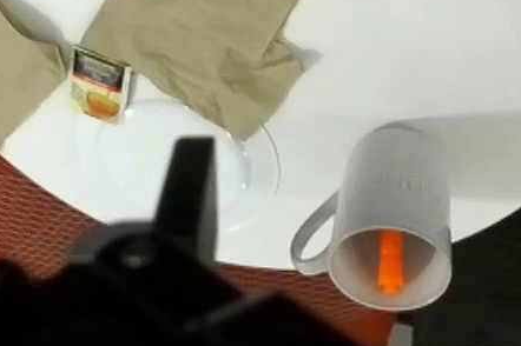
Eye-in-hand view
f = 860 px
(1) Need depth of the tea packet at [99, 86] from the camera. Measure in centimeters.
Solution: 72.1 cm.
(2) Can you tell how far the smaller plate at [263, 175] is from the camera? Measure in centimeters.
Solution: 75.6 cm.
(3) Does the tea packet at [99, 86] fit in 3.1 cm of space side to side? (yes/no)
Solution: No.
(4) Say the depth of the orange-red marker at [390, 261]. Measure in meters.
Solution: 0.663 m.
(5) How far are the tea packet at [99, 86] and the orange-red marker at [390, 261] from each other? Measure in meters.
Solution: 0.277 m.
